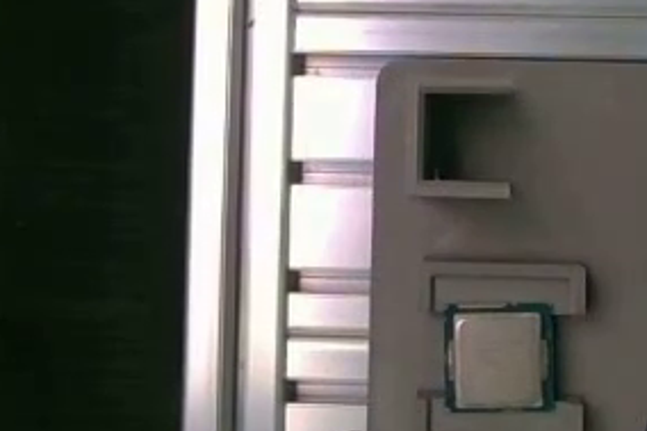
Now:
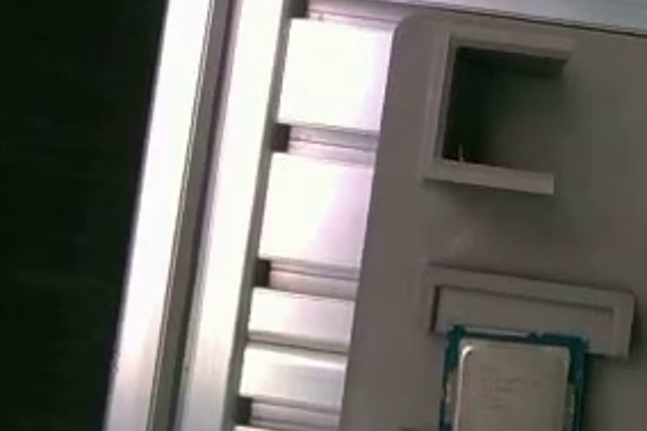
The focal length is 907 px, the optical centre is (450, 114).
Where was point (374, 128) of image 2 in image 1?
[369, 157]
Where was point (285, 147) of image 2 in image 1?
[300, 179]
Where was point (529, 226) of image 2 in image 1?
[500, 221]
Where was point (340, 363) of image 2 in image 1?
[363, 345]
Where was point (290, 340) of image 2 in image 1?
[322, 331]
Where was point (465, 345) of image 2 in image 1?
[459, 319]
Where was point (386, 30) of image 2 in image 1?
[370, 78]
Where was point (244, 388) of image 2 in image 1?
[290, 373]
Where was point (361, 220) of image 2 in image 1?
[367, 231]
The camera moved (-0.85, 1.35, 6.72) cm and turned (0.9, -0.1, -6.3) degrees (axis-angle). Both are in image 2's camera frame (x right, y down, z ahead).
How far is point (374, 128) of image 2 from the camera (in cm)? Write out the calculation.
In image 1: (369, 157)
Lens distortion: small
Corrected for the turn = (369, 157) rotated by (-0.9, 0.1, 6.3) degrees = (366, 162)
Disparity in y = 162 - 128 = 34 px
Pixels from centre = 162 - 114 = 48 px
Depth = (focal length × move down - pixels from centre × move ahead) / disparity = (907 × 1.35 - 48 × 6.72) / 34 = (1224.45 - 322.56) / 34 = 901.89 / 34 = 26.5 cm
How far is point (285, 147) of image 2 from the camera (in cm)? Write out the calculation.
In image 1: (300, 179)
Lens distortion: small
Corrected for the turn = (300, 179) rotated by (-0.9, 0.1, 6.3) degrees = (294, 176)
Disparity in y = 176 - 147 = 29 px
Pixels from centre = 176 - 114 = 62 px
Depth = (focal length × move down - pixels from centre × move ahead) / disparity = (907 × 1.35 - 62 × 6.72) / 29 = (1224.45 - 416.64) / 29 = 807.81 / 29 = 27.9 cm
